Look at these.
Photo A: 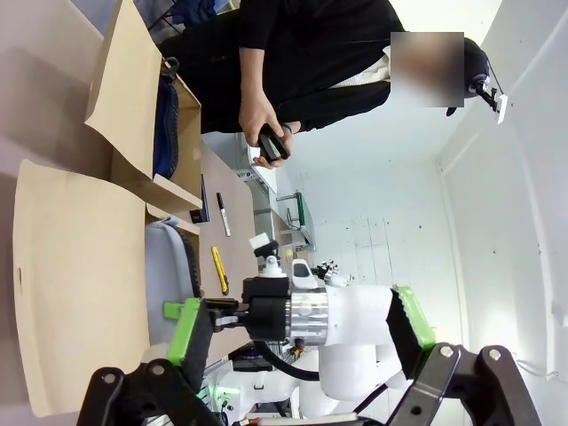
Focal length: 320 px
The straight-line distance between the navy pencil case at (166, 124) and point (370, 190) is 3.14 m.
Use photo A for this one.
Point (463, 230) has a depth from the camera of 2.89 m.
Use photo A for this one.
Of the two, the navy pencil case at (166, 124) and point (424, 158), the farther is point (424, 158).
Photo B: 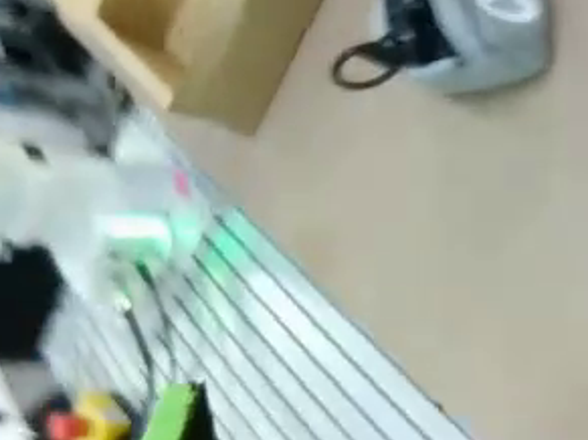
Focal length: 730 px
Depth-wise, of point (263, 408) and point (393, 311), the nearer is point (393, 311).
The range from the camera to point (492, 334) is 0.42 m.
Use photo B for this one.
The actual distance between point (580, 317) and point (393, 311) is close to 0.13 m.
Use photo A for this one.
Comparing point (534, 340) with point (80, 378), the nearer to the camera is point (80, 378).
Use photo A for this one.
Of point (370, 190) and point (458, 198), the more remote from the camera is point (370, 190).
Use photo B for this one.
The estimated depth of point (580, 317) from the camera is 0.38 m.
